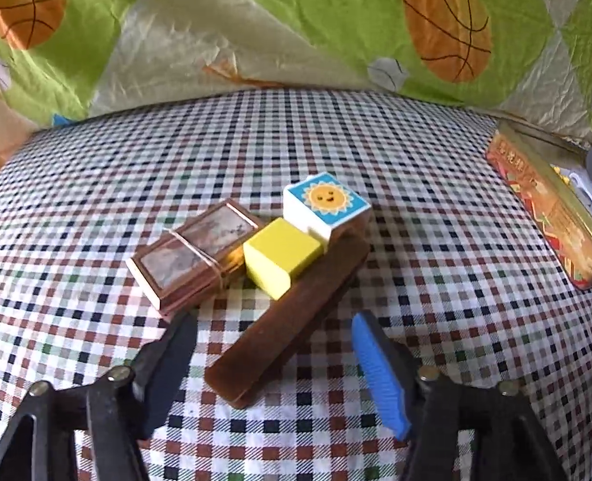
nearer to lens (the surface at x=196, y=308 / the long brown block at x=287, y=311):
the long brown block at x=287, y=311
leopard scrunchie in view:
no
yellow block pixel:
x=282, y=255
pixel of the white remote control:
can't see any white remote control
